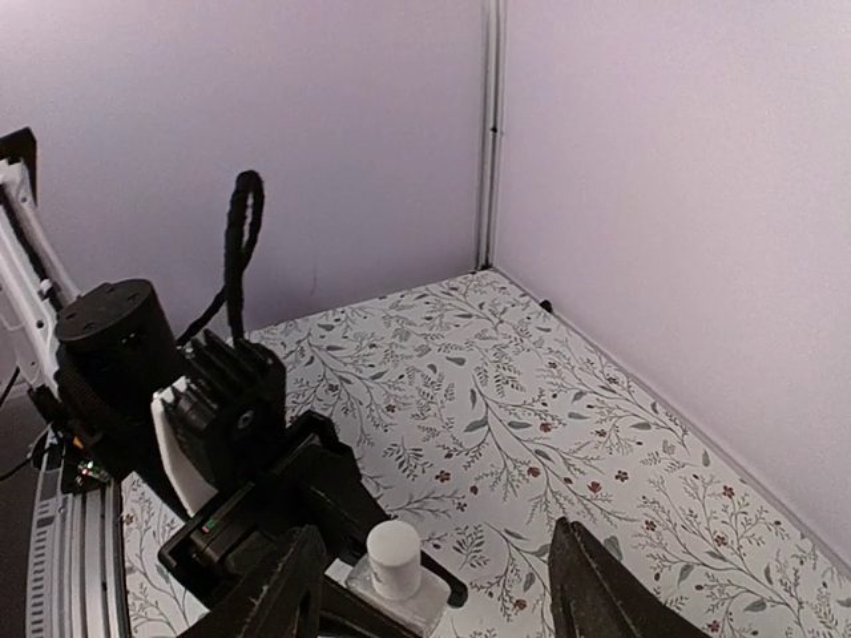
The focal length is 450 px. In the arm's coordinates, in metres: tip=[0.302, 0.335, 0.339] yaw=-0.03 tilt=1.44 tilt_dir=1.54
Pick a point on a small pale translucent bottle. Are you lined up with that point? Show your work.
Small pale translucent bottle: pixel (391, 578)
Spot straight below the gripper: (431, 633)
Gap right in the picture ≈ -0.012 m
Gap up in the picture ≈ 0.009 m
Picture right, in the arm's axes = (cos(yaw), sin(yaw)) = (cos(-0.03), sin(-0.03)) = (1.000, -0.030)
Picture up, in the arm's axes = (-sin(yaw), cos(yaw)) = (0.030, 1.000)
Move = gap right × picture right + gap up × picture up = -0.012 × (1.000, -0.030) + 0.009 × (0.030, 1.000) = (-0.012, 0.009) m
New position = tip + move = (0.302, 0.335) + (-0.012, 0.009) = (0.290, 0.344) m
Distance to move = √((-0.012)² + 0.009²) = 0.015 m
Lined up (within 0.02 m)? 0.015 < 0.02, so yes
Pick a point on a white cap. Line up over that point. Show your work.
White cap: pixel (391, 541)
Spot straight below the gripper: (431, 633)
Gap right in the picture ≈ -0.011 m
Gap up in the picture ≈ 0.015 m
Picture right, in the arm's axes = (cos(yaw), sin(yaw)) = (cos(-0.03), sin(-0.03)) = (1.000, -0.030)
Picture up, in the arm's axes = (-sin(yaw), cos(yaw)) = (0.030, 1.000)
Move = gap right × picture right + gap up × picture up = -0.011 × (1.000, -0.030) + 0.015 × (0.030, 1.000) = (-0.011, 0.015) m
New position = tip + move = (0.302, 0.335) + (-0.011, 0.015) = (0.291, 0.350) m
Distance to move = √((-0.011)² + 0.015²) = 0.019 m
Lined up to begin with (within 0.02 m)? 0.019 < 0.02, so yes
